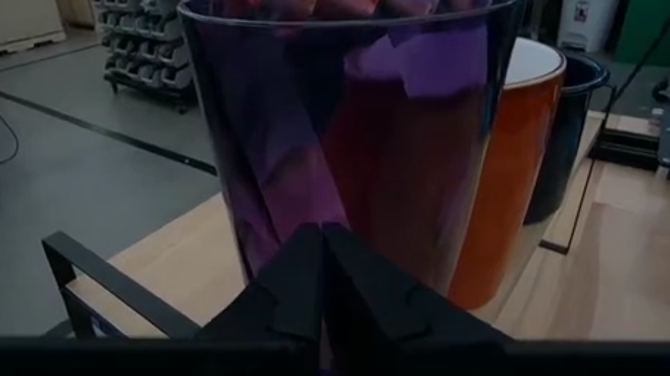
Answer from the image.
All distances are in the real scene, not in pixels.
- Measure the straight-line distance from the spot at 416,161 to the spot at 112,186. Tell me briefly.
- Best guess: 7.4 ft.
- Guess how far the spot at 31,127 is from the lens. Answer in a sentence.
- I'd say 8.9 ft.
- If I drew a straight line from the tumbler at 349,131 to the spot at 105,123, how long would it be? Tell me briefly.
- Somewhere around 9.9 ft.
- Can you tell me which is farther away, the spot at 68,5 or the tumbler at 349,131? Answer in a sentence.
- The spot at 68,5 sits farther back.
